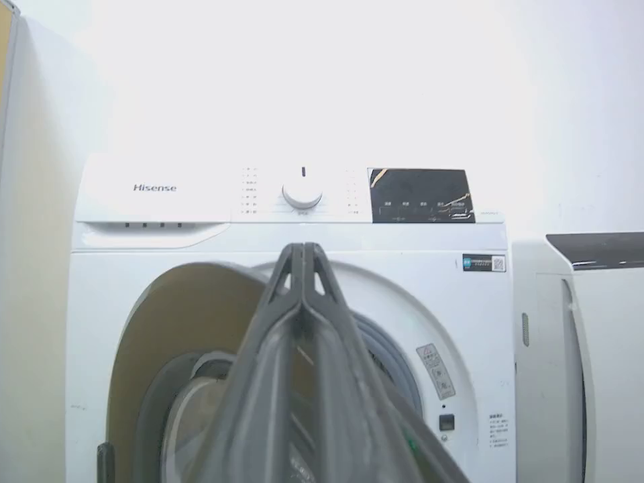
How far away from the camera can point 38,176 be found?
2.762 feet

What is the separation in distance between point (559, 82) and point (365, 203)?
39.74 inches

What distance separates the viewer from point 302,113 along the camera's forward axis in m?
0.93

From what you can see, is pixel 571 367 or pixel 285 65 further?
pixel 285 65

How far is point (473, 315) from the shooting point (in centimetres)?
46.2

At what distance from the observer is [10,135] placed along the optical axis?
83.5 cm

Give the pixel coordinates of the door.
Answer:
(184, 315)

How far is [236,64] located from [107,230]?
0.71 m

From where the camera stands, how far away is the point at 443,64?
0.98m

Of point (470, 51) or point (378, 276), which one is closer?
point (378, 276)

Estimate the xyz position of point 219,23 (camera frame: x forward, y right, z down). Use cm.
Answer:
(90.3, -30.1, -63.5)

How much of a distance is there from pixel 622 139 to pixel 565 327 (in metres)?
0.78

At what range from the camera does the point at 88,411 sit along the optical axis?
0.39 meters

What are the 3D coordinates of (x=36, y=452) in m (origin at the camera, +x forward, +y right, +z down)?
(0.830, -0.784, 0.583)

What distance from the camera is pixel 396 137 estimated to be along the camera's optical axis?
0.95 m

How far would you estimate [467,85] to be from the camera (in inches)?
39.06

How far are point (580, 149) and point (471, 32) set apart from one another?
508 millimetres

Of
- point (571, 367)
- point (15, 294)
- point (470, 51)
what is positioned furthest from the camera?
point (470, 51)

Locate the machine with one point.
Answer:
[150,269]
